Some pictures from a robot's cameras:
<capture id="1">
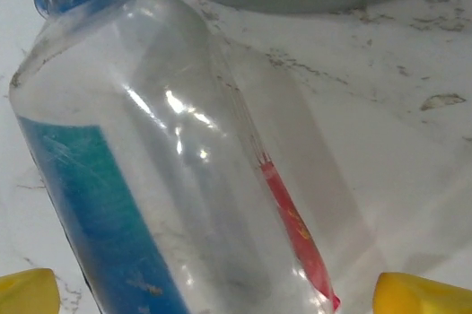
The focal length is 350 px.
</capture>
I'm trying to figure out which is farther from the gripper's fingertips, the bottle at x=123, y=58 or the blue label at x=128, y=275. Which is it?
the bottle

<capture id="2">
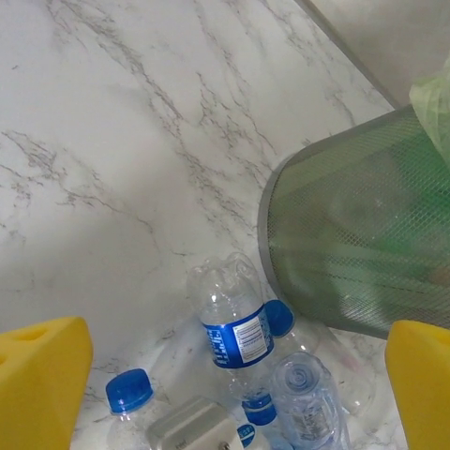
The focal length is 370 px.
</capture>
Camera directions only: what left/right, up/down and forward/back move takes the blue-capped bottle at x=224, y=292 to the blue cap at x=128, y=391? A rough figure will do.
left: 66 mm, down: 62 mm and back: 41 mm

